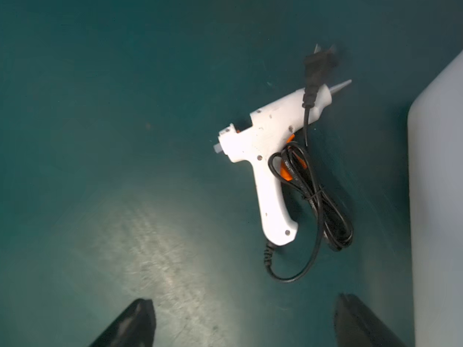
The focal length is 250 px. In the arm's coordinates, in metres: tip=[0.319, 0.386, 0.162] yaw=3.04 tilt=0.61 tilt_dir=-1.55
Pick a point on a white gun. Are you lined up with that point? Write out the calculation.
White gun: at (263, 164)
Going straight down, the gripper lands at: (253, 255)
Error right in the picture ≈ 0.008 m
Error up in the picture ≈ 0.075 m
Picture right, in the arm's axes = (cos(yaw), sin(yaw)) = (cos(3.04), sin(3.04)) = (-0.995, 0.101)
Picture up, in the arm's axes = (-sin(yaw), cos(yaw)) = (-0.101, -0.995)
Move = error right * picture right + error up * picture up = 0.008 * (-0.995, 0.101) + 0.075 * (-0.101, -0.995) = (-0.016, -0.074) m
Target = tip + move = (0.319, 0.386) + (-0.016, -0.074) = (0.303, 0.312) m
Length of the move = sqrt((-0.016)^2 + (-0.074)^2) = 0.076 m
Lined up (within 0.02 m)? 0.076 >= 0.02, so no
